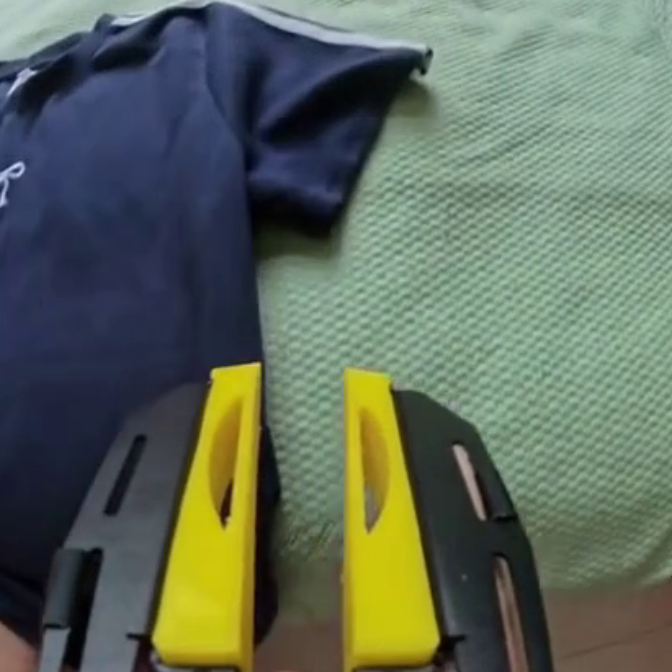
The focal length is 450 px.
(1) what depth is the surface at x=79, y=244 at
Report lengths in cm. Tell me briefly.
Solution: The surface at x=79, y=244 appears at a camera distance of 25.3 cm.
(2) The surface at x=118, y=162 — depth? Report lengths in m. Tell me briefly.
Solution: The surface at x=118, y=162 is at a depth of 0.270 m.
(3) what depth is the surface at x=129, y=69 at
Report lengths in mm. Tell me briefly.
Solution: Relative to the camera, the surface at x=129, y=69 sits at a depth of 301 mm.
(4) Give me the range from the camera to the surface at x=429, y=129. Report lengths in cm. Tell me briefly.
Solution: The surface at x=429, y=129 has a depth from the camera of 28.9 cm.
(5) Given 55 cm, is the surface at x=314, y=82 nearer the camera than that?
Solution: Yes.
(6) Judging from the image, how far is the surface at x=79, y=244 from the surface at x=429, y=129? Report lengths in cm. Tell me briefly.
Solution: The Euclidean distance from the surface at x=79, y=244 to the surface at x=429, y=129 measures 23.5 cm.
